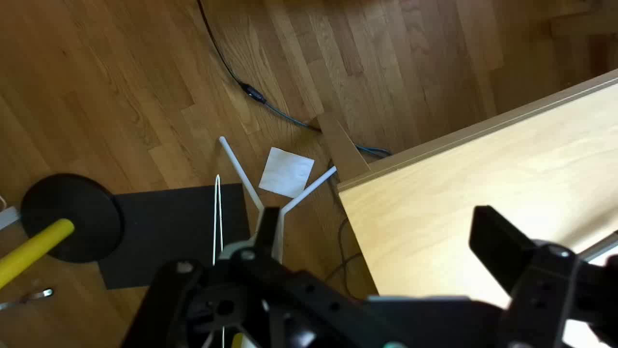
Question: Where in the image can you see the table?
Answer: (x=425, y=218)

